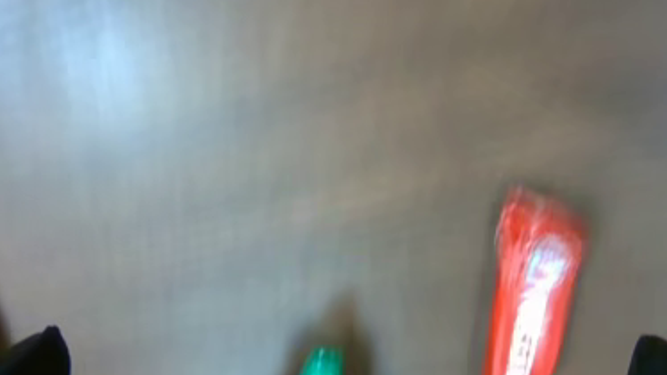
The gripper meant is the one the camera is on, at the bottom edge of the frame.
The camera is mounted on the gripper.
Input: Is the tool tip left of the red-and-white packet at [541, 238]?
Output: Yes.
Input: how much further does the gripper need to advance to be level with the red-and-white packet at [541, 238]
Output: 0.106 metres.
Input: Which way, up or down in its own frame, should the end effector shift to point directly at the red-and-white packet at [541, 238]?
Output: Down.
